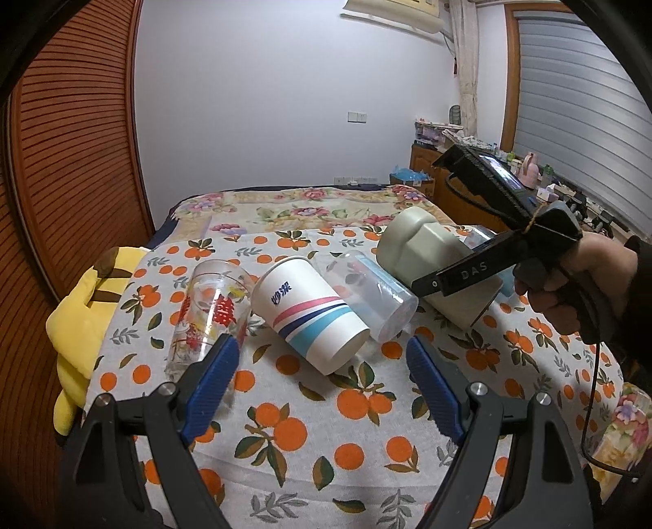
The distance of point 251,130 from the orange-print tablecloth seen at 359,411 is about 208.0 centimeters.
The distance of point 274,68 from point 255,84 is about 19.4 centimeters.
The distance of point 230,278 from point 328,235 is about 21.5 centimeters.
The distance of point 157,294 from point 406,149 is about 244.9 centimeters.
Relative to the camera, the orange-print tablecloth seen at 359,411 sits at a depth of 16.9 centimeters.
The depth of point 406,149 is 213.9 centimeters.
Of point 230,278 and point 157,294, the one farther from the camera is point 157,294.
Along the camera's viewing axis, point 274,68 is 145.8 centimeters out.
